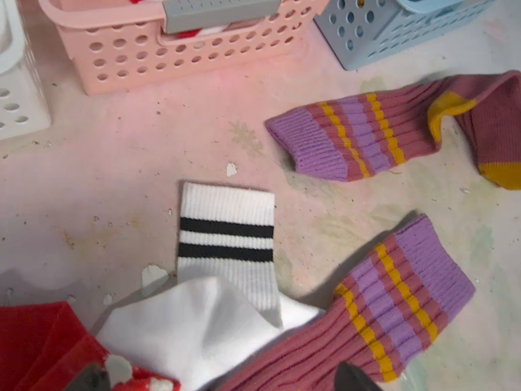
According to the wrist camera, the blue basket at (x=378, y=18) sits relative to the claw's center line at 8.7 cm up.
